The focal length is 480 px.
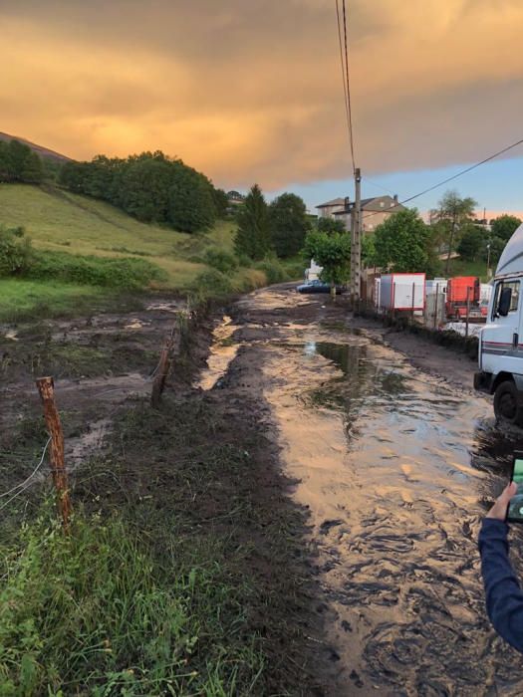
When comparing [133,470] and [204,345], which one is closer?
[133,470]

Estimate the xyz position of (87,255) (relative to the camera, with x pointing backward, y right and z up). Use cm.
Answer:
(-4028, -1448, 774)

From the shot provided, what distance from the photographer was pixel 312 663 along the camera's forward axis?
3.74 m

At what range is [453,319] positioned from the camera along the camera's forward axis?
25.9m

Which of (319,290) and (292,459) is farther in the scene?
(319,290)

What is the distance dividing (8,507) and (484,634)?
4868mm

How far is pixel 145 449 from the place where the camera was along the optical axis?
24.4 ft

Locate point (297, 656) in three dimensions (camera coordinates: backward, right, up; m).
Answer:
(-3.74, 0.28, -2.38)

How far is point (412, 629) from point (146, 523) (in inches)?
105

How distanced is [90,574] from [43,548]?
0.51m

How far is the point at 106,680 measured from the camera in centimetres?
297

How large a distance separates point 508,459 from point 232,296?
4028 cm

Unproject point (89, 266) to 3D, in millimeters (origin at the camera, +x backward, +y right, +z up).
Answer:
(-37469, -13319, 6351)

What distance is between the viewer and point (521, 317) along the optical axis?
29.4 ft

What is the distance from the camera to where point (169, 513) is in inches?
213

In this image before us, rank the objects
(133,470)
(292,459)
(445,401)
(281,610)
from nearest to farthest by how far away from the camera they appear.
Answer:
(281,610)
(133,470)
(292,459)
(445,401)

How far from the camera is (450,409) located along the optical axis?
37.0ft

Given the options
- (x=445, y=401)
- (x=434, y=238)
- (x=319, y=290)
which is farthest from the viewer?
(x=434, y=238)

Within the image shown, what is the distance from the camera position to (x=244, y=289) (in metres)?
55.7

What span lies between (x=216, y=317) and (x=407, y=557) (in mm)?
27754

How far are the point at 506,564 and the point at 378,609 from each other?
8.69 ft

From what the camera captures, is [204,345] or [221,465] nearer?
[221,465]

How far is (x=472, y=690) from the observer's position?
11.5 ft
